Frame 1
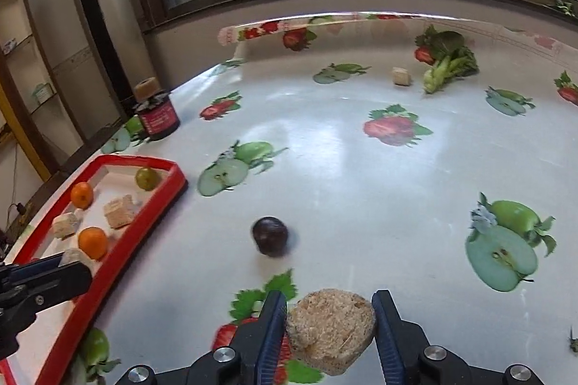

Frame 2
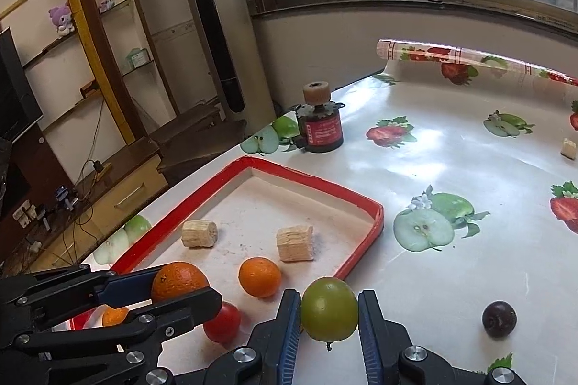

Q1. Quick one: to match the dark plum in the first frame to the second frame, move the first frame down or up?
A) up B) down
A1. B) down

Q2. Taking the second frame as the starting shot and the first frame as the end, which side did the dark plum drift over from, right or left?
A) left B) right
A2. B) right

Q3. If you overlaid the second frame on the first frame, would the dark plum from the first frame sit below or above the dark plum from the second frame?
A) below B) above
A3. B) above

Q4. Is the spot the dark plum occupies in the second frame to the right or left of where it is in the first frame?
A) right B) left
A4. A) right

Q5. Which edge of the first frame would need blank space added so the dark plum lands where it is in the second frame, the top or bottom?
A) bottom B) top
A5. B) top

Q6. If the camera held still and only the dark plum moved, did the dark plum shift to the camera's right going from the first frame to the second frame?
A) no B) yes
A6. B) yes

